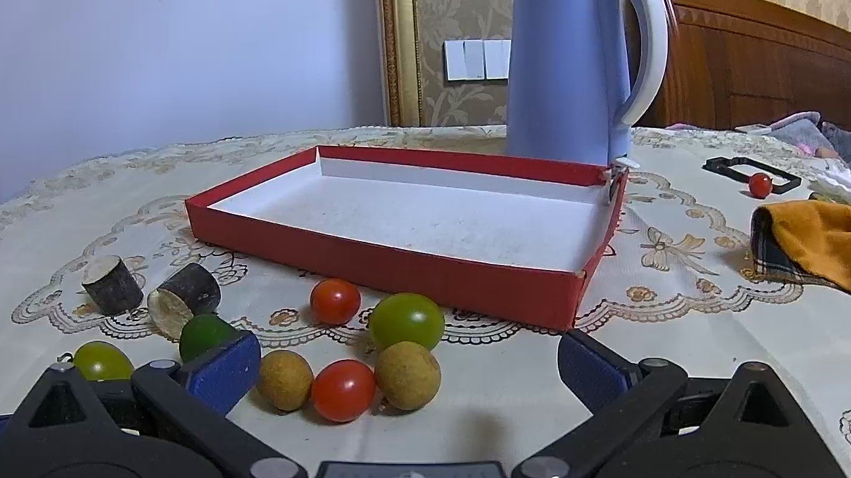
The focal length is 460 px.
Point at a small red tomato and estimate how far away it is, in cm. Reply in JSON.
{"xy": [342, 393], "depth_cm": 17.4}
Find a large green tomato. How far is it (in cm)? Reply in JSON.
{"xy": [403, 318], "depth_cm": 20.7}
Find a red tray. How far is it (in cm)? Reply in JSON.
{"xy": [506, 237], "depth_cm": 33.6}
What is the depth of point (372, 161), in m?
0.469
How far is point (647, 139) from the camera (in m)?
0.618
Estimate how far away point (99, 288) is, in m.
0.249
